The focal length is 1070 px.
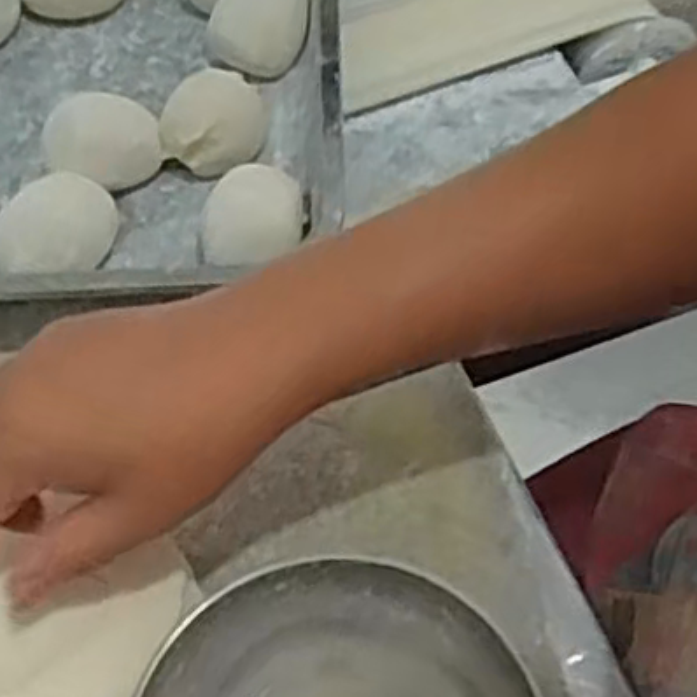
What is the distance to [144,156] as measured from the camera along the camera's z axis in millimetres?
567

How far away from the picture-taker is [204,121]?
1.782 ft

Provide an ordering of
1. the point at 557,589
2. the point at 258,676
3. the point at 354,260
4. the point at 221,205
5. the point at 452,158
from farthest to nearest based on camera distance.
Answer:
the point at 452,158 > the point at 221,205 > the point at 557,589 > the point at 258,676 > the point at 354,260

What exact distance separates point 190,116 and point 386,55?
0.13 metres

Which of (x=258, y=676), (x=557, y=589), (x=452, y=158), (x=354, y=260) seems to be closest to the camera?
(x=354, y=260)

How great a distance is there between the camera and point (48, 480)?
343 millimetres

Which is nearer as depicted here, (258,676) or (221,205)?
(258,676)

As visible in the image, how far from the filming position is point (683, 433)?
21.05 inches

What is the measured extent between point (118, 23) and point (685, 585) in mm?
450

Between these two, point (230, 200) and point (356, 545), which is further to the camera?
point (230, 200)

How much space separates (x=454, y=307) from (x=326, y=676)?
15.2cm

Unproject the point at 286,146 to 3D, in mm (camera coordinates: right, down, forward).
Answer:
(-34, -110, 587)

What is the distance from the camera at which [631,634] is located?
0.45m

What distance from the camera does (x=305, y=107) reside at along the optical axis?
56.6cm

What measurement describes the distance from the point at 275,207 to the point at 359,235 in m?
0.16

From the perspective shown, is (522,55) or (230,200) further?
(522,55)

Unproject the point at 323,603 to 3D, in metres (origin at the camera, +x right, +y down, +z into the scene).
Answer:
(-0.010, 0.097, 0.407)

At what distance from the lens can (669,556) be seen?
46.1 cm

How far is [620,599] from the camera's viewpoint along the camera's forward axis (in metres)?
0.47

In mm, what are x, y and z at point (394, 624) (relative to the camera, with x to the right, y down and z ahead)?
(17, 104, 404)

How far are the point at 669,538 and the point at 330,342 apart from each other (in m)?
0.21

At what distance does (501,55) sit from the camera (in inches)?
24.07

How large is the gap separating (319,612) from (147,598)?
2.56 inches
